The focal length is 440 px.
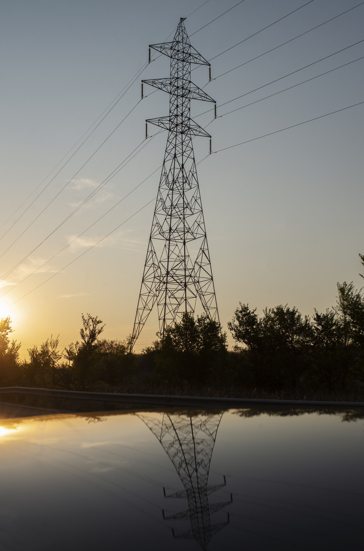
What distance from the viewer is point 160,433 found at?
24.5 feet

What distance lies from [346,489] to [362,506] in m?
0.44

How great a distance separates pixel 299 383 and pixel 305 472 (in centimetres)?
2013

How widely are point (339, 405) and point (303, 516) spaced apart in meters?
6.92

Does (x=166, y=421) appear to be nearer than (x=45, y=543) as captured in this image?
No

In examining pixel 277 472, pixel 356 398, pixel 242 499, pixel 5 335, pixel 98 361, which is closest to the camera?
pixel 242 499

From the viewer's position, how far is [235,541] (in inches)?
130

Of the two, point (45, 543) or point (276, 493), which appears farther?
point (276, 493)

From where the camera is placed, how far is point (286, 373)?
22859mm

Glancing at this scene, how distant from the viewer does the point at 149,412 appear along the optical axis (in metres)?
10.3

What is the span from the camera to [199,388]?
70.8 ft

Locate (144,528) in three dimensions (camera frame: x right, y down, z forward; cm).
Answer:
(-30, 206, 361)

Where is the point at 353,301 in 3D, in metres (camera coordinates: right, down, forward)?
(9.58, 1.45, 24.83)

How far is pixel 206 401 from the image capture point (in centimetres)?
1170

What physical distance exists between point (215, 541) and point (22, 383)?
29812 millimetres

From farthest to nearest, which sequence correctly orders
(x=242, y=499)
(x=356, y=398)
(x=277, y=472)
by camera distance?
(x=356, y=398) → (x=277, y=472) → (x=242, y=499)

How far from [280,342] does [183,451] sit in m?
18.1

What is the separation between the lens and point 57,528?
3.72 metres

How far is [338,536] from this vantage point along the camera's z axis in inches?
133

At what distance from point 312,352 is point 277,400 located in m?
13.4

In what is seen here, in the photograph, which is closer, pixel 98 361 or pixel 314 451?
pixel 314 451

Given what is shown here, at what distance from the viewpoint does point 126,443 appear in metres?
6.71

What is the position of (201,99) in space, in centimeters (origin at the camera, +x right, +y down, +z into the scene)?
(140, -1253, 3161)
